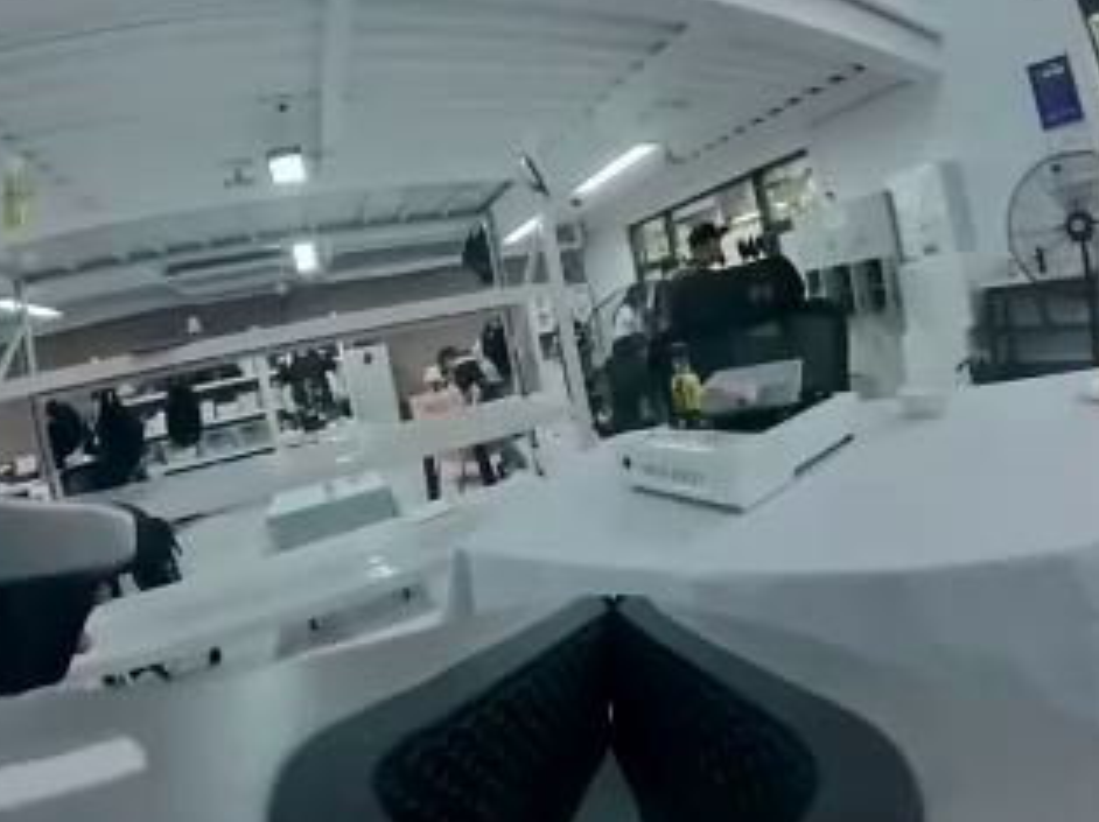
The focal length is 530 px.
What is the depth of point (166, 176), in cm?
278.4
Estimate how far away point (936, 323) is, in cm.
321.0
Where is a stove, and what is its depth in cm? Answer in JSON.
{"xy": [733, 456], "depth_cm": 64.2}
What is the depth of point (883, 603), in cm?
43.6
